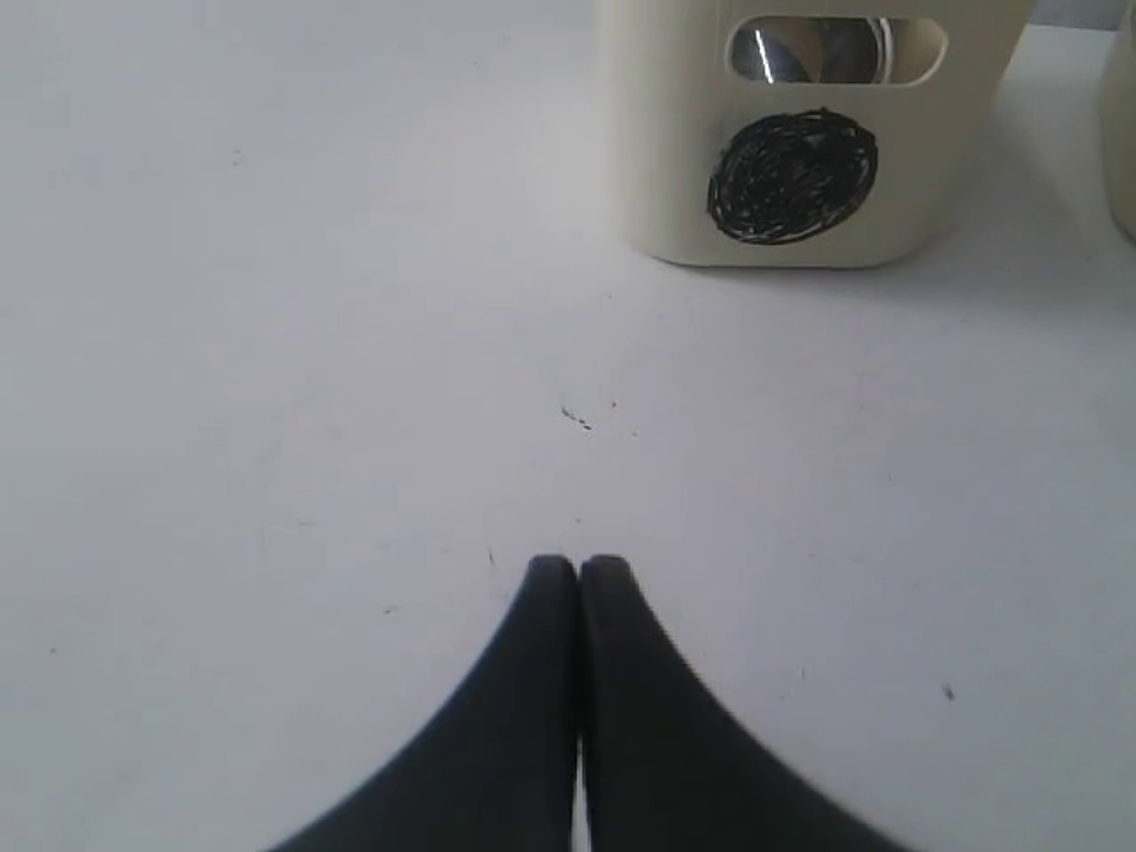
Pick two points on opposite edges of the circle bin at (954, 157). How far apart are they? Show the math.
True span ≈ 13.9 cm
Edge pixels: (618, 134), (975, 134)
Span in pixels = 975 − 618 = 357 px
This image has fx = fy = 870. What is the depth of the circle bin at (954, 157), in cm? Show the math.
Depth = focal length × true span ÷ span in pixels = 870 × 13.9 ÷ 357 = 33.9 cm
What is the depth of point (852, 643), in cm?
25.5
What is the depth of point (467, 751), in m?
0.072
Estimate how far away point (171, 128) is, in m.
0.478
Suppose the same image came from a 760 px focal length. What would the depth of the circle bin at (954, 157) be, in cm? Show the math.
Depth = focal length × true span ÷ span in pixels = 760 × 13.9 ÷ 357 = 29.6 cm
